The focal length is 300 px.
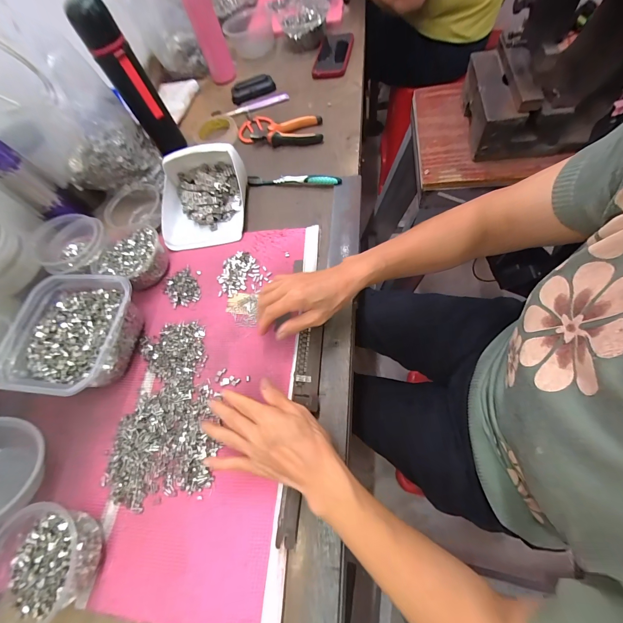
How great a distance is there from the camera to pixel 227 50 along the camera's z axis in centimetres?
82.2

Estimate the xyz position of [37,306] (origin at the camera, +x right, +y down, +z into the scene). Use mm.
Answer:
(-420, -7, 453)

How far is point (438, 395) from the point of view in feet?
1.848

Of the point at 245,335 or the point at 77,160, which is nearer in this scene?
the point at 245,335

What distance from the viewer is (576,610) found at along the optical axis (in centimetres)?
19.0

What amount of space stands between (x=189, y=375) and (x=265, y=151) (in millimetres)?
487

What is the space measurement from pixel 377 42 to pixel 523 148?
32.85 inches

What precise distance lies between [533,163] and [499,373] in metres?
0.406

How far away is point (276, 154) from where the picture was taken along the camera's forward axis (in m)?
0.622

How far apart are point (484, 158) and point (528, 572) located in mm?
997

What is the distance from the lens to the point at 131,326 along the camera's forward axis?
440mm

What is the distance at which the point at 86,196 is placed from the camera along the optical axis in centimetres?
62.7

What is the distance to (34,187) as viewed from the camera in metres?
0.517

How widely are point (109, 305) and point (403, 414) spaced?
53.1cm

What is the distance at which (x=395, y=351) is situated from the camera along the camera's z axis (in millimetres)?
587

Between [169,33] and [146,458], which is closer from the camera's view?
[146,458]

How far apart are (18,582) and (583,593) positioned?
1.722 feet

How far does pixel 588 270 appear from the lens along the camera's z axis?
0.247 m

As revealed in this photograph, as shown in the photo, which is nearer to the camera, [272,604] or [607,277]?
[607,277]

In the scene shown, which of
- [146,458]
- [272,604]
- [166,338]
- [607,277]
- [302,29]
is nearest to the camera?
[607,277]

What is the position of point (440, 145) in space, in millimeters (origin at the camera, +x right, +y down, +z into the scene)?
(259, -333, 592)

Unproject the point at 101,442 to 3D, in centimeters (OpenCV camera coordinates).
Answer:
(-29.5, 18.3, 41.5)

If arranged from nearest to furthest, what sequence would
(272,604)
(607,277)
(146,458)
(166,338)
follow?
(607,277)
(272,604)
(146,458)
(166,338)
